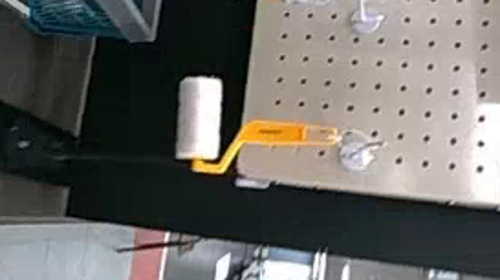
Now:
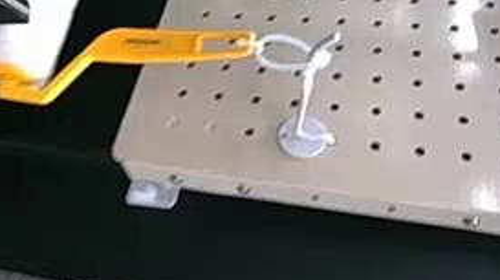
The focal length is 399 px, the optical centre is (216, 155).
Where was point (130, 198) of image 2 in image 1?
[238, 183]
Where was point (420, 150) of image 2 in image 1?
[425, 163]
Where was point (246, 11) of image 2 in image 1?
[311, 55]
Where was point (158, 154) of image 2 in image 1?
[266, 170]
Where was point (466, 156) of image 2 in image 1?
[451, 166]
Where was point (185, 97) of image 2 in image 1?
hidden
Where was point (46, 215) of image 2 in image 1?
[183, 194]
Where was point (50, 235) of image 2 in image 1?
[189, 207]
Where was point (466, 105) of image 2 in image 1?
[457, 130]
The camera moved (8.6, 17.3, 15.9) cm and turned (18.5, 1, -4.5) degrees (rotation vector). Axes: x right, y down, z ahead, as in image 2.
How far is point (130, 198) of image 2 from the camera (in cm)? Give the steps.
In image 1: (238, 183)
Lens distortion: small
Corrected for the turn = (238, 183) rotated by (-18.5, -1, 4.5) degrees = (225, 322)
Disparity in y = 322 − 198 = 124 px
Pixels from centre = 322 − 155 = 167 px
Depth = (focal length × move down − pixels from centre × move ahead) / disparity = (399 × 17.3 − 167 × 15.9) / 124 = (6902.7 − 2655.3) / 124 = 4247.4 / 124 = 34.3 cm
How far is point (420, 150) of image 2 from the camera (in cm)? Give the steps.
In image 1: (425, 163)
Lens distortion: small
Corrected for the turn = (425, 163) rotated by (-18.5, -1, 4.5) degrees = (423, 314)
Disparity in y = 314 − 150 = 164 px
Pixels from centre = 314 − 155 = 159 px
Depth = (focal length × move down − pixels from centre × move ahead) / disparity = (399 × 17.3 − 159 × 15.9) / 164 = (6902.7 − 2528.1) / 164 = 4374.6 / 164 = 26.7 cm
